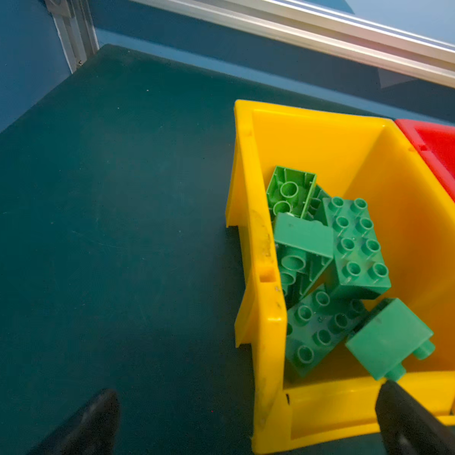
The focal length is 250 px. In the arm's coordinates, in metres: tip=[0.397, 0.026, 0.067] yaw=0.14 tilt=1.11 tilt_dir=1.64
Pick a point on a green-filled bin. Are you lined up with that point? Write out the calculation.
Green-filled bin: pixel (437, 243)
Spot straight below the gripper: (227, 406)
Offset right in the image ≈ 0.110 m
Offset up in the image ≈ 0.068 m
Image right, in the arm's axes = (cos(yaw), sin(yaw)) = (cos(0.14), sin(0.14)) = (0.990, 0.140)
Image up, in the arm's axes = (-sin(yaw), cos(yaw)) = (-0.140, 0.990)
Move = offset right × image right + offset up × image up = 0.110 × (0.990, 0.140) + 0.068 × (-0.140, 0.990) = (0.099, 0.083) m
Goal = tip + move = (0.397, 0.026) + (0.099, 0.083) = (0.496, 0.109) m
Distance to move = √(0.099² + 0.083²) = 0.129 m
Lined up (within 0.02 m)? 0.129 ≥ 0.02, so no
